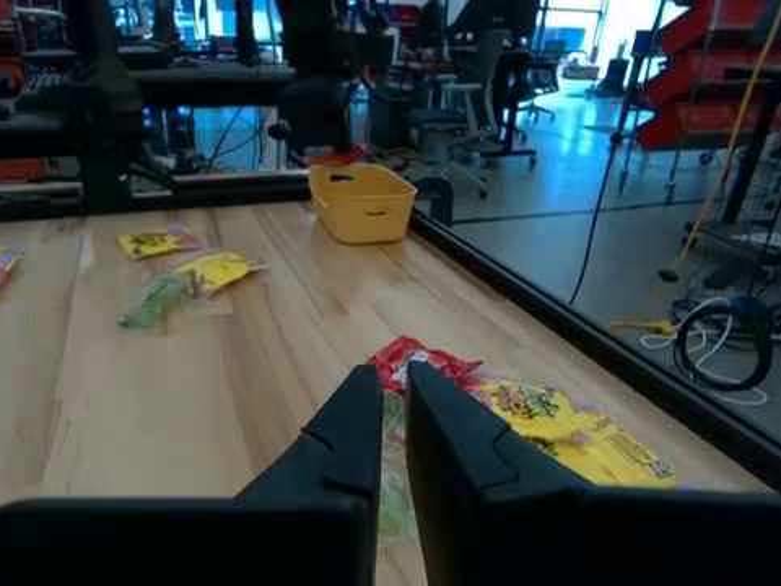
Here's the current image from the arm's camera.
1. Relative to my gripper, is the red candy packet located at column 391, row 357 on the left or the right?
right
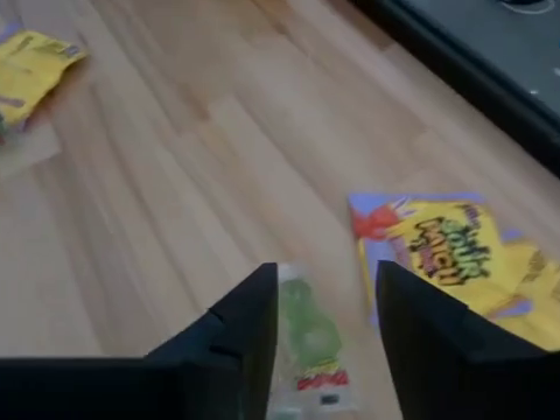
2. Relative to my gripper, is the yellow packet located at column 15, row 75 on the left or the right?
left
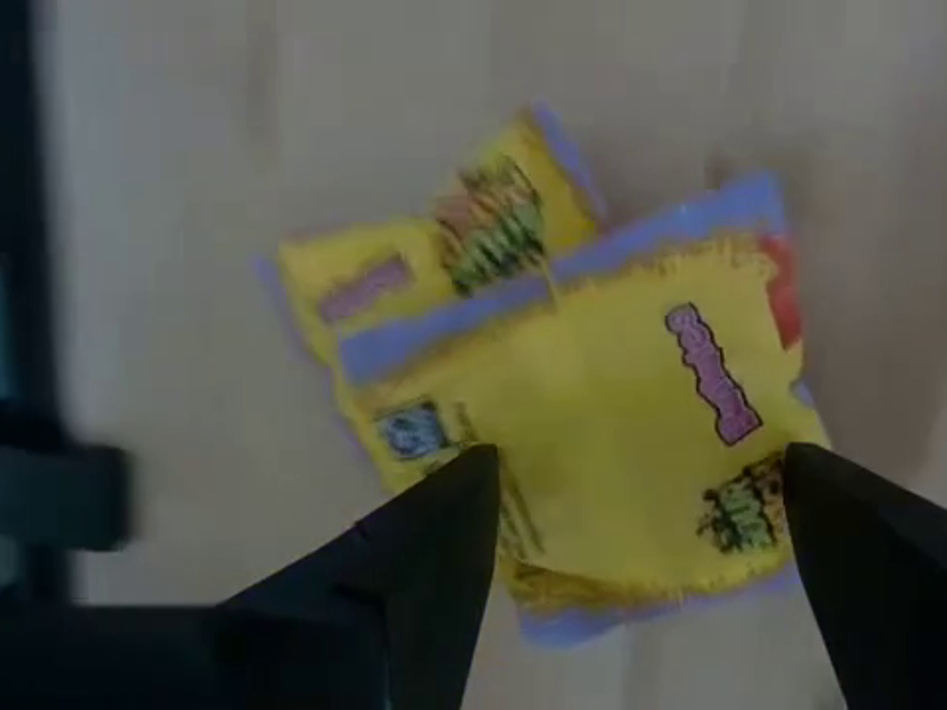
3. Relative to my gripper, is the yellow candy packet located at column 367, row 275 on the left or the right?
left
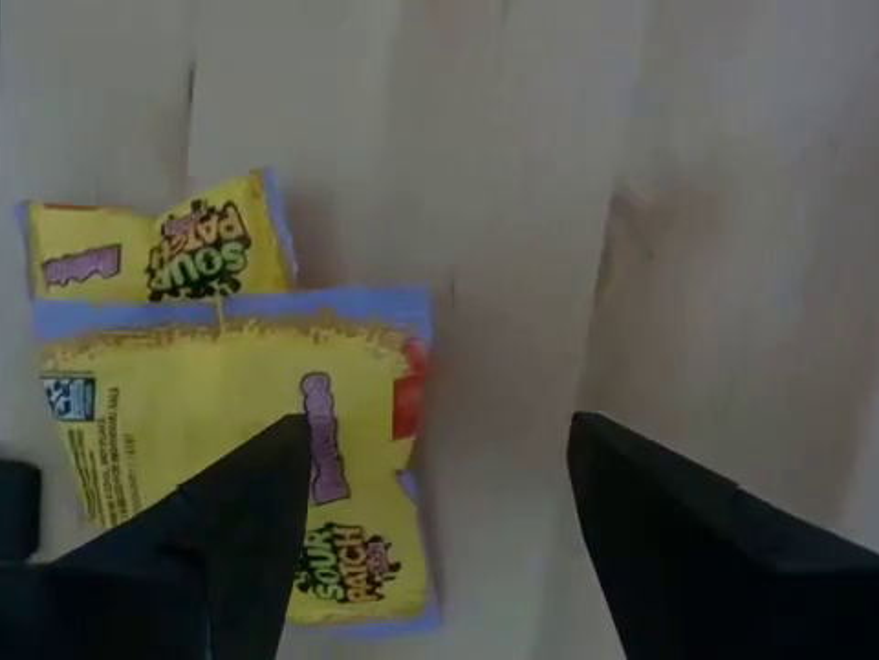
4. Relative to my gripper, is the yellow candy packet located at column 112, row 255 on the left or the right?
left
